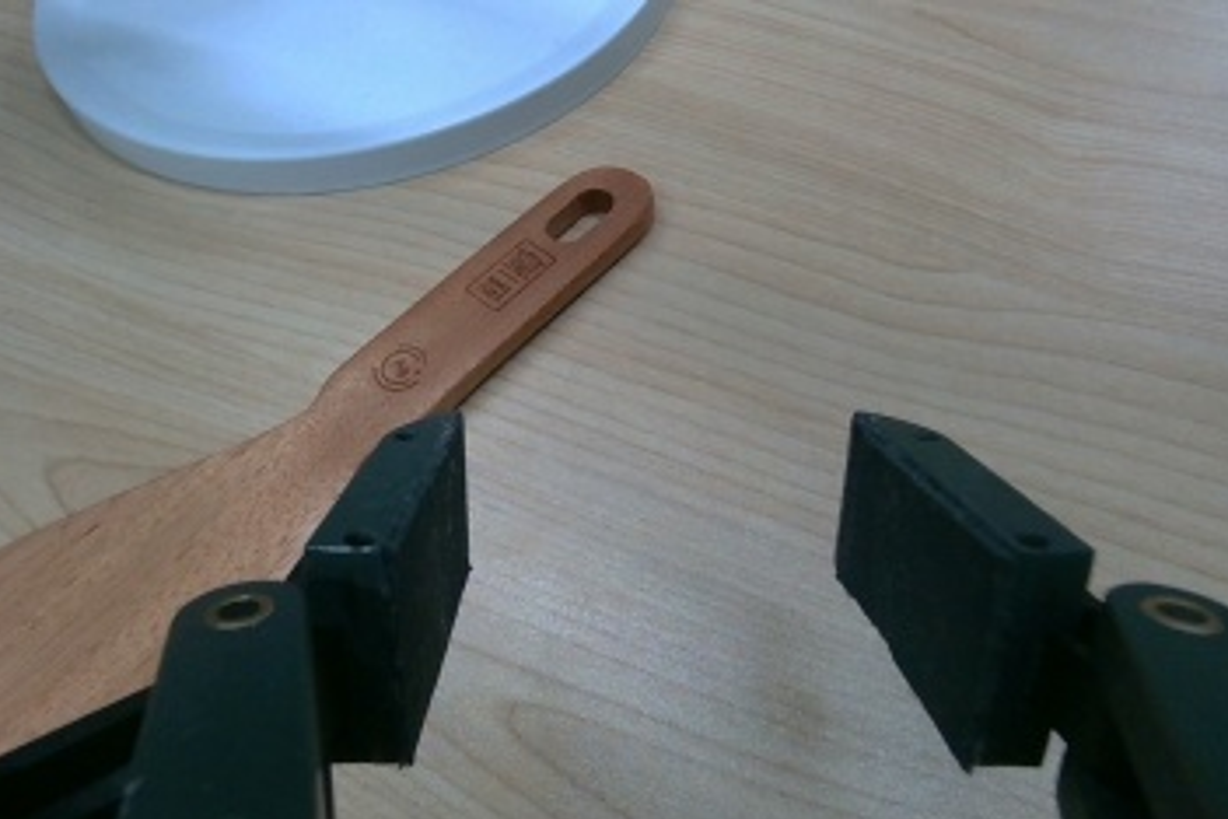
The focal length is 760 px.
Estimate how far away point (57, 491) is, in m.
0.164
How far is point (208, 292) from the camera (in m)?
0.189
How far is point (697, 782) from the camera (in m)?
0.127
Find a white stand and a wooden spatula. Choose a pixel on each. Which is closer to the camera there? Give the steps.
White stand: pixel (250, 96), depth: about 21.2 cm
Wooden spatula: pixel (22, 642), depth: about 14.0 cm
Depths: 14.0 < 21.2
Closer to the camera: wooden spatula
